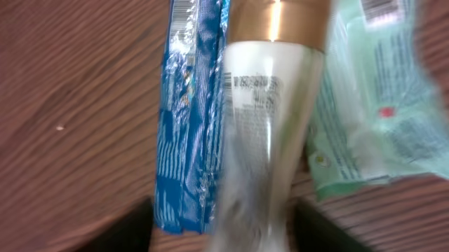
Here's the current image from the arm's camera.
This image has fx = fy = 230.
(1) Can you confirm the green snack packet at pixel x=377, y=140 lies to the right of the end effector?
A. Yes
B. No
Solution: A.
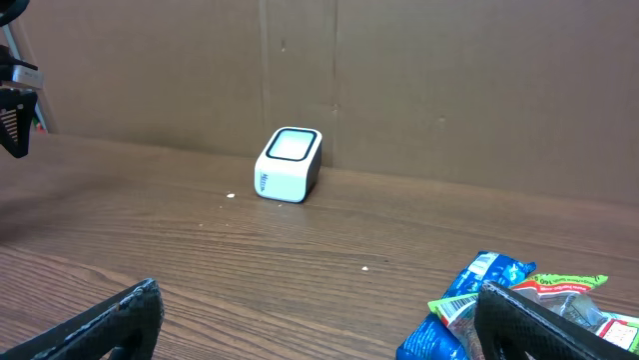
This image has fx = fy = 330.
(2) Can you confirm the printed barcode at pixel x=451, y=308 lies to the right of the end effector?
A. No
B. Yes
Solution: B.
